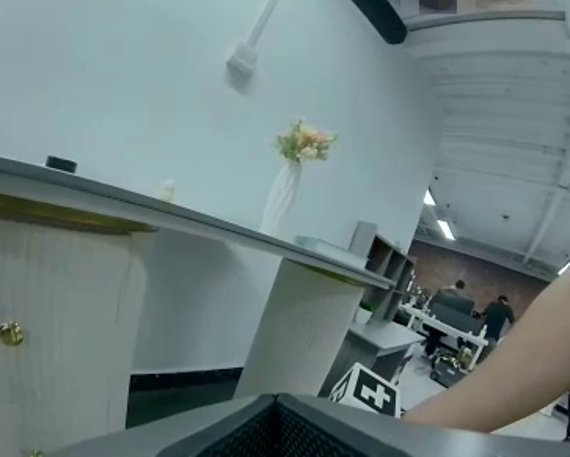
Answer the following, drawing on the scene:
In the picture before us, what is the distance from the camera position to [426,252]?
16.299ft

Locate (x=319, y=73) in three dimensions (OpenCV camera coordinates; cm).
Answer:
(15.3, -69.6, 101.3)

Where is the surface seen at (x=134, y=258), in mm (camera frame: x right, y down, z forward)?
(-207, 34, 293)

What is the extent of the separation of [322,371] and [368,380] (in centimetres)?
50.7

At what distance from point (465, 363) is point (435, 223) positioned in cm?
289.7

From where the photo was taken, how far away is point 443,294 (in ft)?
11.129

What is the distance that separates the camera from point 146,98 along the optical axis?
616 millimetres

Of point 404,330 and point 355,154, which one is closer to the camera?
point 355,154

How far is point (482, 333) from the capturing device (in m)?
2.693

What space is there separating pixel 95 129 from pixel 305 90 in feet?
2.589

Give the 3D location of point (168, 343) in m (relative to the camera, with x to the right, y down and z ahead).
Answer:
(-0.454, 0.428, 0.786)

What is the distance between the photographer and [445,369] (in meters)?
2.606

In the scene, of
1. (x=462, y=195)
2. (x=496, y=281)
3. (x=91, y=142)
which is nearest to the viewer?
(x=91, y=142)

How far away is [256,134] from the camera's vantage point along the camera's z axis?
34.35 inches

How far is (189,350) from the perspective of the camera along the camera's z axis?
84.6 cm

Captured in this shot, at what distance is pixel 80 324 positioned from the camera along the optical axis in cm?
23.5

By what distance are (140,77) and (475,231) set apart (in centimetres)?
594.8

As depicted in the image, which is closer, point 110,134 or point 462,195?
point 110,134

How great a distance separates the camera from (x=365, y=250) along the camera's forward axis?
4.376 feet

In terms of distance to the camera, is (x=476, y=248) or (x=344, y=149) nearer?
(x=344, y=149)

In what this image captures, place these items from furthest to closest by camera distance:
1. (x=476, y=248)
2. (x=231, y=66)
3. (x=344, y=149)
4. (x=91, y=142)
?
(x=476, y=248) → (x=344, y=149) → (x=231, y=66) → (x=91, y=142)

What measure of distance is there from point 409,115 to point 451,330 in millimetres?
3121

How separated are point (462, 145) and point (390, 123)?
1.802 metres
